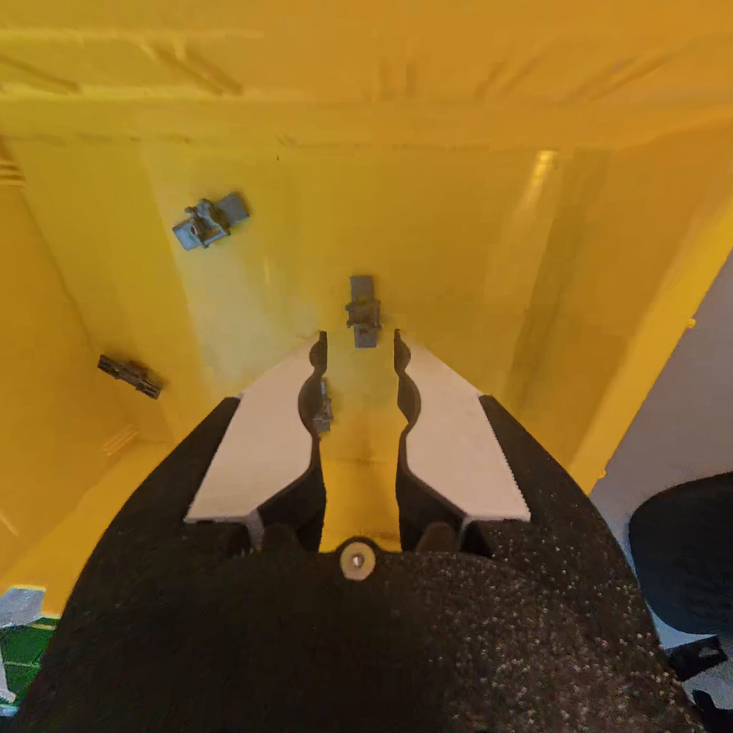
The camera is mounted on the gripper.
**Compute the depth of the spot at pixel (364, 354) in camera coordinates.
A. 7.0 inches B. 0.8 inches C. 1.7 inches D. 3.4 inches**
A.

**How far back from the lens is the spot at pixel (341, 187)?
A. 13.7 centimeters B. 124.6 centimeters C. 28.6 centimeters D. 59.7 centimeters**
A.

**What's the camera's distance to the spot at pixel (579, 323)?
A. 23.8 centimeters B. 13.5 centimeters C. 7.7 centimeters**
B.

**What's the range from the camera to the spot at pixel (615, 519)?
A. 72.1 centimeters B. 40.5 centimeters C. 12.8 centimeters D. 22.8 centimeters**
D.

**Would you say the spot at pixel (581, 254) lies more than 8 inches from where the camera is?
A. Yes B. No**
B.

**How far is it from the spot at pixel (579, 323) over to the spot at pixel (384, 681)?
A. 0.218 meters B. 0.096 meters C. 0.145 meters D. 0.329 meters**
C.

